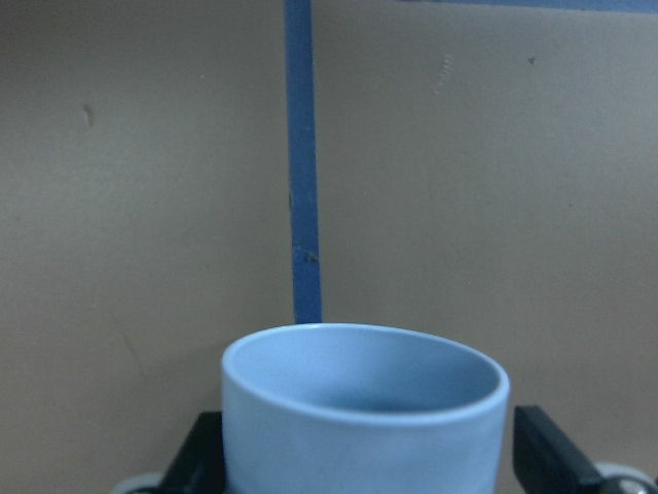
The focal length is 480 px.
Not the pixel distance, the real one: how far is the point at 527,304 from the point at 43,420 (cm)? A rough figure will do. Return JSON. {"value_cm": 18}
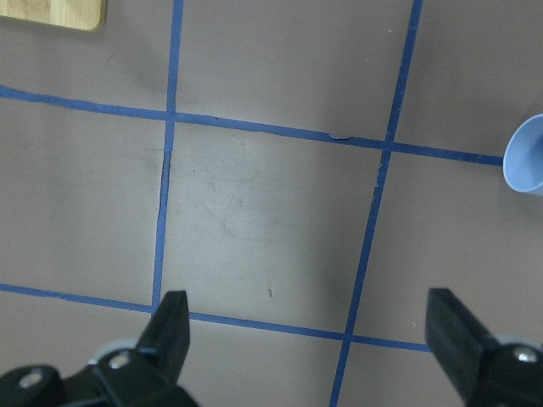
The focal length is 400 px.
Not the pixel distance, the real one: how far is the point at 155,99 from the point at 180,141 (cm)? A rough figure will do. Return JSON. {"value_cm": 5}
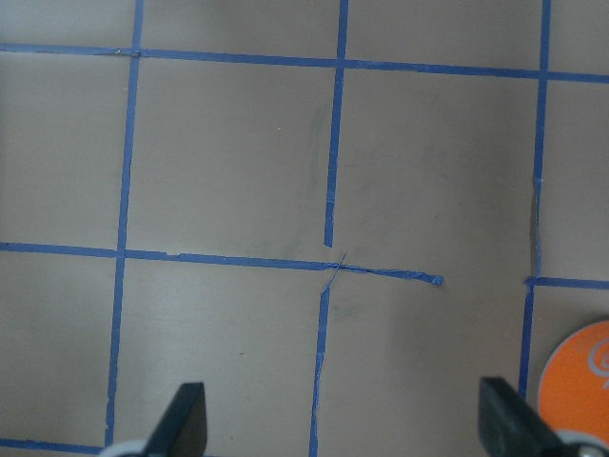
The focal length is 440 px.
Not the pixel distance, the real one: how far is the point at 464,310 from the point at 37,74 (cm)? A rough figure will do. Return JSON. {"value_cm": 58}
